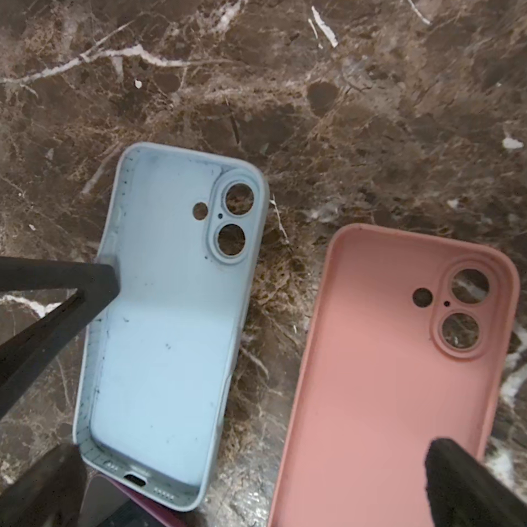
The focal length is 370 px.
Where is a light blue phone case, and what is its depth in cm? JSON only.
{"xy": [165, 336], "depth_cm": 17.5}
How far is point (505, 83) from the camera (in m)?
0.16
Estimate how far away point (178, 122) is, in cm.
22.1
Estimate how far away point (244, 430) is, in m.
0.19
